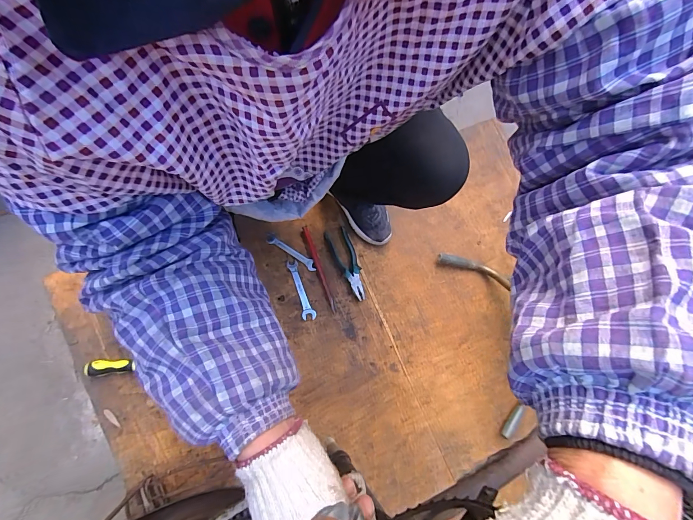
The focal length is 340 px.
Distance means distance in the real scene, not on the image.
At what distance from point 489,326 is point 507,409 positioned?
22.1 centimetres

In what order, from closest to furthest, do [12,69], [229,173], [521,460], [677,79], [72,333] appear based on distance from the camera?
[12,69], [677,79], [229,173], [521,460], [72,333]

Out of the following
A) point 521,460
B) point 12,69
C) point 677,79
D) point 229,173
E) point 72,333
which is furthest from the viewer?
point 72,333

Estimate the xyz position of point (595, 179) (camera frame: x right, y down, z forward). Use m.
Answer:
(0.140, -0.045, 0.194)

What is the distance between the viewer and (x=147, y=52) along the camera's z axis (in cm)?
16.6

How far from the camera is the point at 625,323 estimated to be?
147 mm

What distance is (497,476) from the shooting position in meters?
0.397

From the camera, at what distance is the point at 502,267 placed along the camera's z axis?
0.986 meters

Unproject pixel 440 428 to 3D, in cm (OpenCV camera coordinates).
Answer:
(24.1, 43.2, 88.0)

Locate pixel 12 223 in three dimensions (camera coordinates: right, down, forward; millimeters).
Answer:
(-746, -82, 770)

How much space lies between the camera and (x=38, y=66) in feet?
0.457

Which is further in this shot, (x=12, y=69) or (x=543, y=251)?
(x=543, y=251)

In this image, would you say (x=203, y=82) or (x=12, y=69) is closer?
(x=12, y=69)

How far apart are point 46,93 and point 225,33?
0.257 feet

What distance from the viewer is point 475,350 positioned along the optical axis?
93.0 cm

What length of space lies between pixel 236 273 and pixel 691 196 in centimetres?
29.8

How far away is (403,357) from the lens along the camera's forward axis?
2.913ft

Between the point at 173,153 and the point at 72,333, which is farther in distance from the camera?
the point at 72,333

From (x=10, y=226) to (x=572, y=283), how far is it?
1.051 metres

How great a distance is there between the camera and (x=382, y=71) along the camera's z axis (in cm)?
23.9

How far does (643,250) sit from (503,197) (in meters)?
0.941

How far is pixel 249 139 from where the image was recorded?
207mm

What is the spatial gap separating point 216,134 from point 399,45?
5.14 inches
